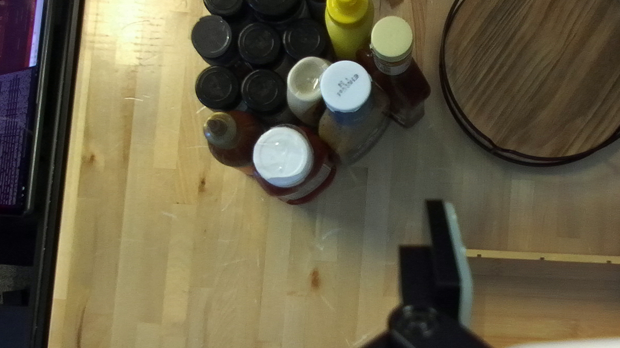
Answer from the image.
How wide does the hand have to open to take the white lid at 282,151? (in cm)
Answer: approximately 5.5 cm
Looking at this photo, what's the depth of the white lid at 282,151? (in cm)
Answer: approximately 49.4 cm
